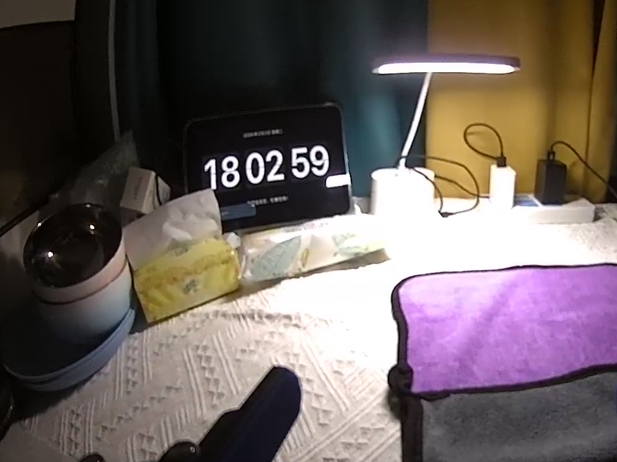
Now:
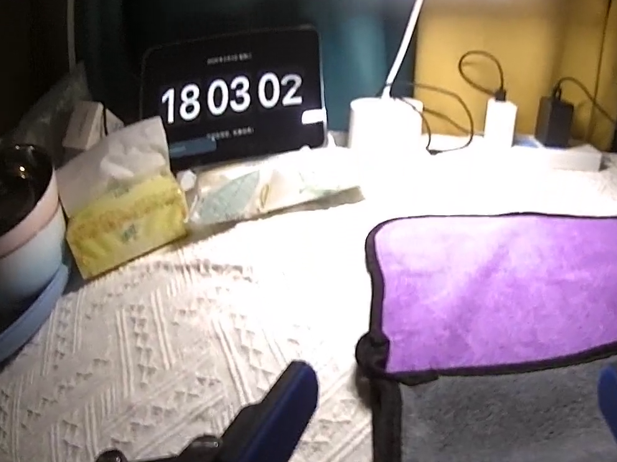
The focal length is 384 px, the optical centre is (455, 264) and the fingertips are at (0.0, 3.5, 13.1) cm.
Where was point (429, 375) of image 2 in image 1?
[443, 394]
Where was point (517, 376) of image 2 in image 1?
[511, 393]
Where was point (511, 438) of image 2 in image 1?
[504, 436]
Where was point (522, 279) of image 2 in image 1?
[518, 321]
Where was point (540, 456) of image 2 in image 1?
[526, 448]
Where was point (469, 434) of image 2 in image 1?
[473, 434]
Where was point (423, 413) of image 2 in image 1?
[439, 419]
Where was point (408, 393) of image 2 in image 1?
[428, 406]
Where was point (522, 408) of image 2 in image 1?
[513, 416]
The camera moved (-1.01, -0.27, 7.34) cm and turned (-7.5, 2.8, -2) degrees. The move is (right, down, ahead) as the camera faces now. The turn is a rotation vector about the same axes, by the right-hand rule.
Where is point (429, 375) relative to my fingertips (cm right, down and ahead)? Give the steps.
Same point in image 1: (443, 394)
Lens distortion: too large to triangulate
Depth by eye ≈ 20.1 cm
Right of the camera ≈ -1.4 cm
Down from the camera ≈ 6.0 cm
Offset = (right, down, depth) - fingertips = (-1.4, 6.0, 20.1) - (0.0, 3.5, 13.1) = (-1.4, 2.5, 7.0) cm
Between the fingers? no
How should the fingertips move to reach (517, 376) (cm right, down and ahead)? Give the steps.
Same point in image 1: (511, 393)
Lens distortion: too large to triangulate
Depth by eye ≈ 20.8 cm
Right of the camera ≈ 3.5 cm
Down from the camera ≈ 6.3 cm
Offset = (right, down, depth) - fingertips = (3.5, 6.3, 20.8) - (0.0, 3.5, 13.1) = (3.5, 2.8, 7.7) cm
Between the fingers? no
